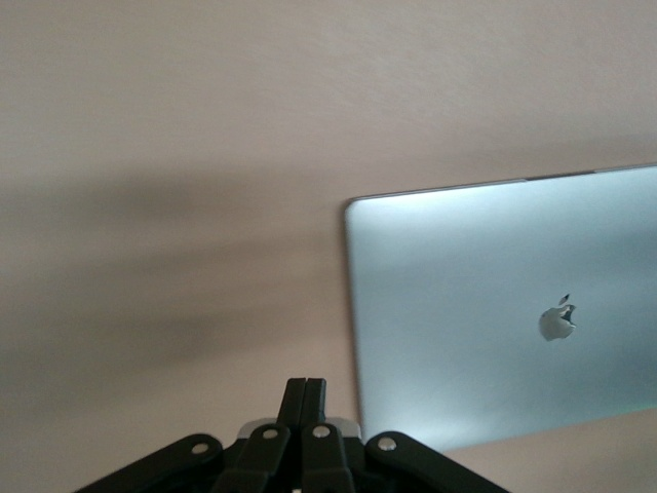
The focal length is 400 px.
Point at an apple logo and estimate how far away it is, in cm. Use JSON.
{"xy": [555, 326], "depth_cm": 30.4}
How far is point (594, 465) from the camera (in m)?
0.364
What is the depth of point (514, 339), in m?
0.301
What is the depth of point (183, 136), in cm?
23.0
